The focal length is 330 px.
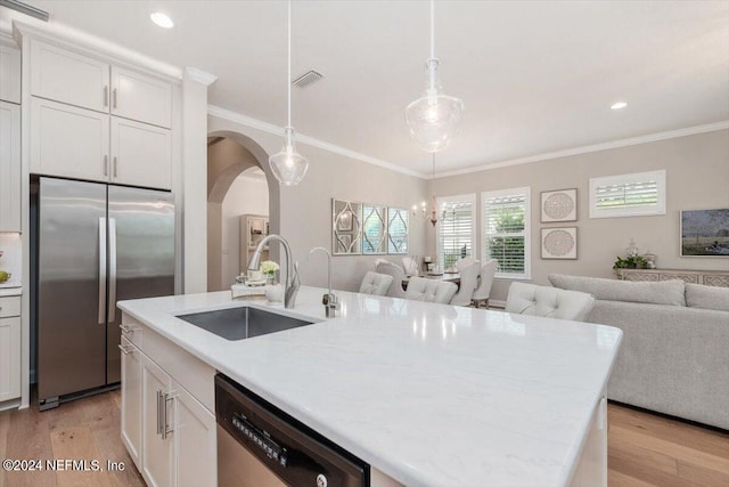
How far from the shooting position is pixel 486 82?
3283mm

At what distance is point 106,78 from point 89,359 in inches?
90.2

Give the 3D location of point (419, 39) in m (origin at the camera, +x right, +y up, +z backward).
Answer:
(0.44, 1.62, -2.62)

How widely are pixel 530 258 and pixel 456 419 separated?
589cm

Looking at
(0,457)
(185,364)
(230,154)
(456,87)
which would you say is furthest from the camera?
(230,154)

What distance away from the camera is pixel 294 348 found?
108 centimetres

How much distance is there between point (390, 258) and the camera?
6215mm

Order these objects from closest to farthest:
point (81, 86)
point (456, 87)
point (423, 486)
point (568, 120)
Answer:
1. point (423, 486)
2. point (81, 86)
3. point (456, 87)
4. point (568, 120)

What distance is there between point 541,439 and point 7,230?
3494 millimetres

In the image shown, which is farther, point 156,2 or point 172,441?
point 156,2

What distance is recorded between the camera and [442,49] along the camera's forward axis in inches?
109

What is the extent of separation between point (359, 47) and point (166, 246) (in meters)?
2.36

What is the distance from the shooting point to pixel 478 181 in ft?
21.3

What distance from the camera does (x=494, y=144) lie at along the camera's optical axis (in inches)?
203

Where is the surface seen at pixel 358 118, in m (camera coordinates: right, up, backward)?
(-0.08, 1.56, -4.13)

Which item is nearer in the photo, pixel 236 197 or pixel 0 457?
pixel 0 457

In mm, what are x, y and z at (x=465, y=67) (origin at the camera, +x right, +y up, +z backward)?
(925, 1609, -3033)

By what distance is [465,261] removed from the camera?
5.85 metres

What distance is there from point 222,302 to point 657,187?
5.87 metres

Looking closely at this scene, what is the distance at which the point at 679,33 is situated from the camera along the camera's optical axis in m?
2.57

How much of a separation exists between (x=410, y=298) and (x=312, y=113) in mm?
2680

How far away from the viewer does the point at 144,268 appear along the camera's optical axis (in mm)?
2789

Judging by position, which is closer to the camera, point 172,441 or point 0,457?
point 172,441
